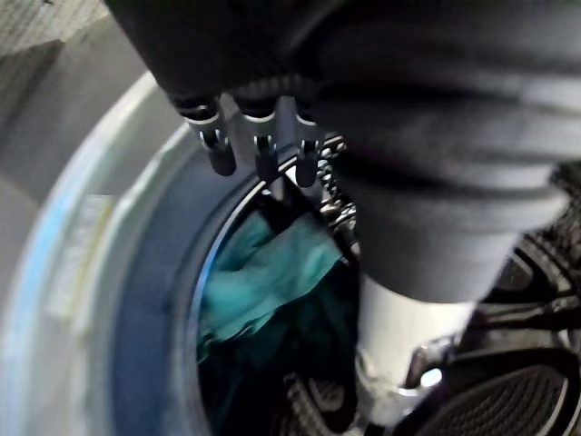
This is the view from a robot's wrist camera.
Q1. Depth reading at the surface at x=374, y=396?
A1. About 10.2 cm

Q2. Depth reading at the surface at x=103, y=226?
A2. About 9.1 cm

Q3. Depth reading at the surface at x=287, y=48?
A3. About 4.9 cm

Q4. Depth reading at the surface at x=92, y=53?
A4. About 17.6 cm

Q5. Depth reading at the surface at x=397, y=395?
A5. About 9.8 cm

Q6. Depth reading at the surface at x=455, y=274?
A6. About 7.0 cm

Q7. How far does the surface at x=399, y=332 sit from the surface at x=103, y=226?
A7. About 10.1 cm

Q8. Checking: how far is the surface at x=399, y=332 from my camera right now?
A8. About 8.5 cm

